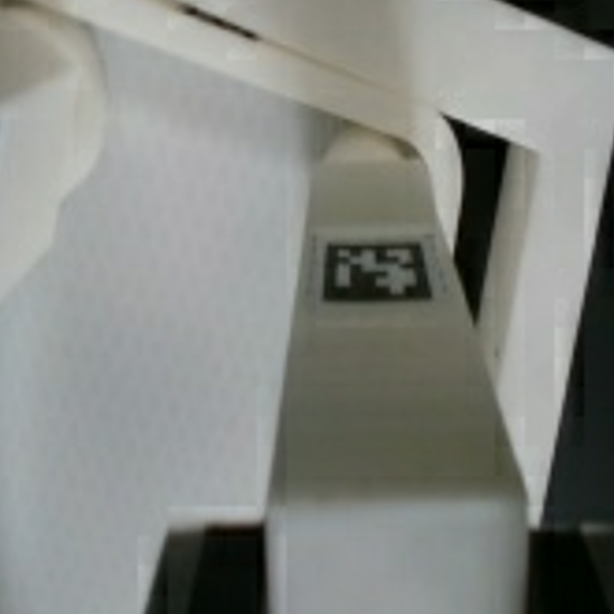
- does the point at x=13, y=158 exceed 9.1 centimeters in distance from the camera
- yes
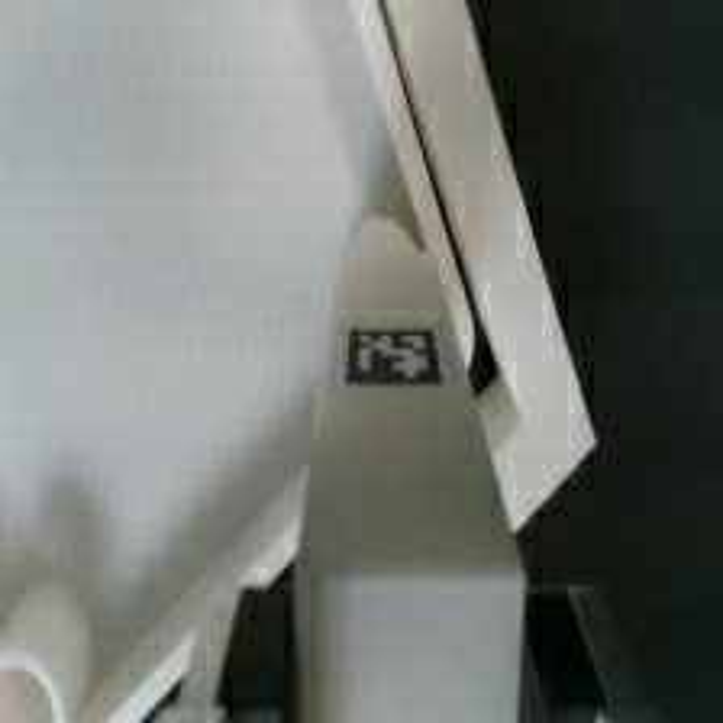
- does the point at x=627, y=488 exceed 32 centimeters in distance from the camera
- no
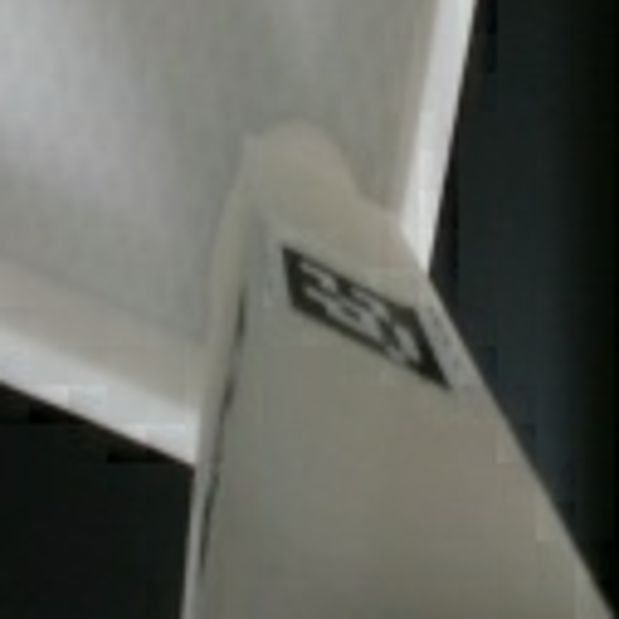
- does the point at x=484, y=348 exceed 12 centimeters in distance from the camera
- yes
